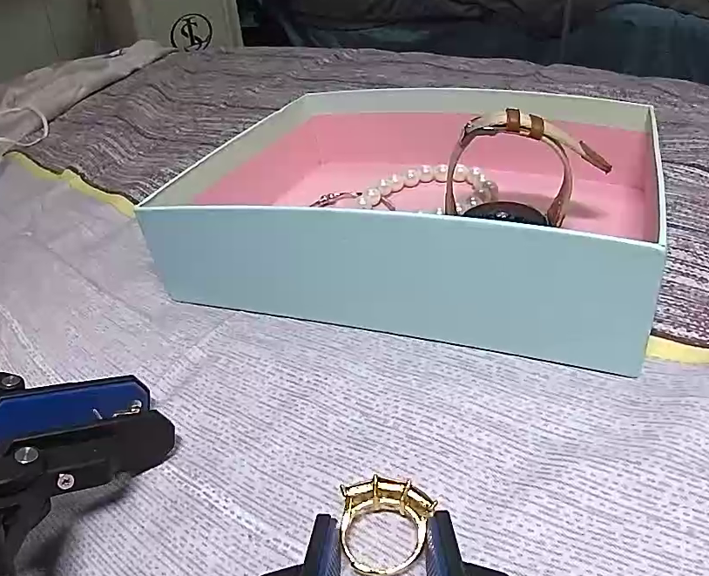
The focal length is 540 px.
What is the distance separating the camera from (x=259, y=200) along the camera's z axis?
28.7 centimetres

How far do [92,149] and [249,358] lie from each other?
1.071 ft

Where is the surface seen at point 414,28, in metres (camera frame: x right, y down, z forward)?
(0.125, -0.603, 1.122)

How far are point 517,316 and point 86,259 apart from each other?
0.236 meters

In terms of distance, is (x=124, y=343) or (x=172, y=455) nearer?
(x=172, y=455)

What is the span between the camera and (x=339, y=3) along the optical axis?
139.8cm

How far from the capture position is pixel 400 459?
0.464 feet

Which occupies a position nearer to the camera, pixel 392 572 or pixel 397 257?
pixel 392 572

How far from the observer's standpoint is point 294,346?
0.629ft

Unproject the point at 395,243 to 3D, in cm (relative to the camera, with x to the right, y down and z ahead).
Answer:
(1.2, -1.4, 16.5)

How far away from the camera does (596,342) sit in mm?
151

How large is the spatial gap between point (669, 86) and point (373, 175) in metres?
0.303

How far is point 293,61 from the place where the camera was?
577 mm

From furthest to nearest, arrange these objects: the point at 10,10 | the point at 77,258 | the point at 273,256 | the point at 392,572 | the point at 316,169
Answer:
the point at 10,10 > the point at 316,169 > the point at 77,258 > the point at 273,256 > the point at 392,572

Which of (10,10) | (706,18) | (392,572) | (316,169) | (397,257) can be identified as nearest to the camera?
(392,572)

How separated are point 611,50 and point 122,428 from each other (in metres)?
0.980

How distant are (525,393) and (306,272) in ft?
0.280

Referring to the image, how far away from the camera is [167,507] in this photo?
140mm

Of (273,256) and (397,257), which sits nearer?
(397,257)

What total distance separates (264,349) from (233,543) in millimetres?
78

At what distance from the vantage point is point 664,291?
0.183 meters

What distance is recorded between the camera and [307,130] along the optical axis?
0.317m

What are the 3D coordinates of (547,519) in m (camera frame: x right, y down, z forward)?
(0.048, 0.056, 0.117)
